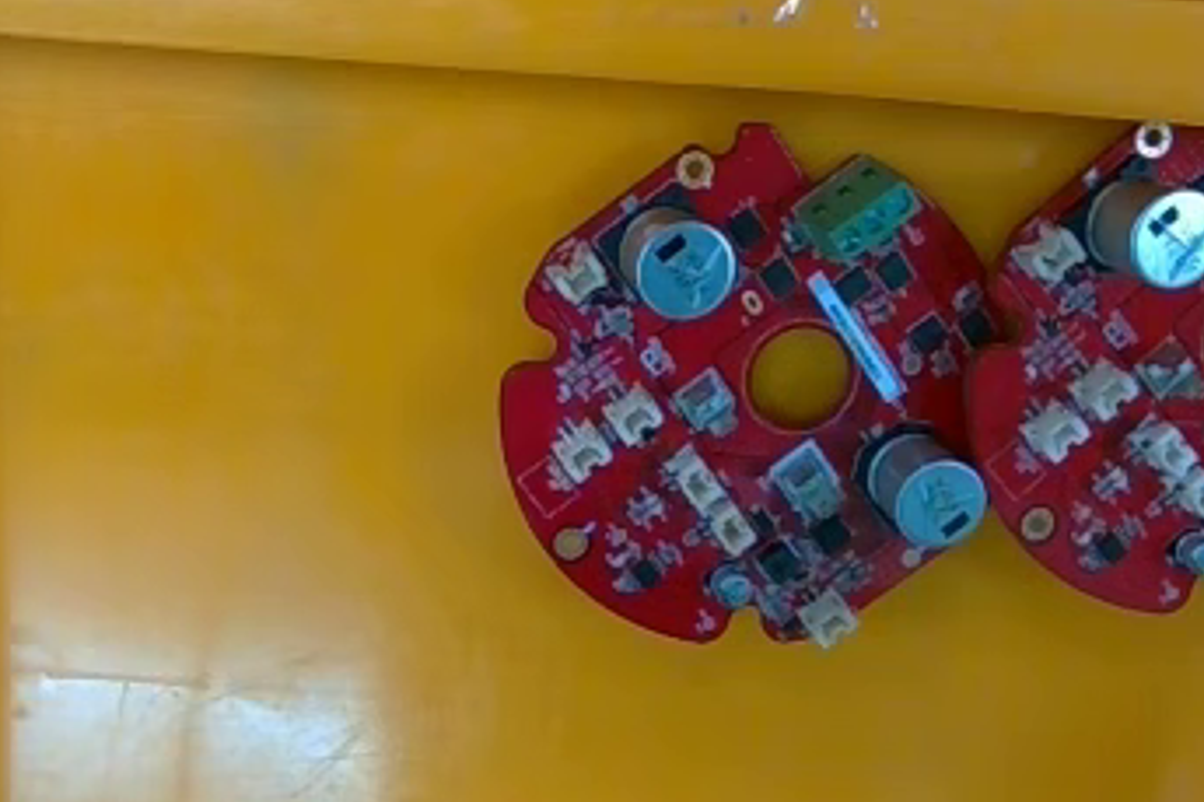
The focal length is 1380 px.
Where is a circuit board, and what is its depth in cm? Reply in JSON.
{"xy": [652, 471], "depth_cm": 24.4}
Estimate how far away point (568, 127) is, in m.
0.236
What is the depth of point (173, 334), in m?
0.250
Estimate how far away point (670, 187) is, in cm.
23.4
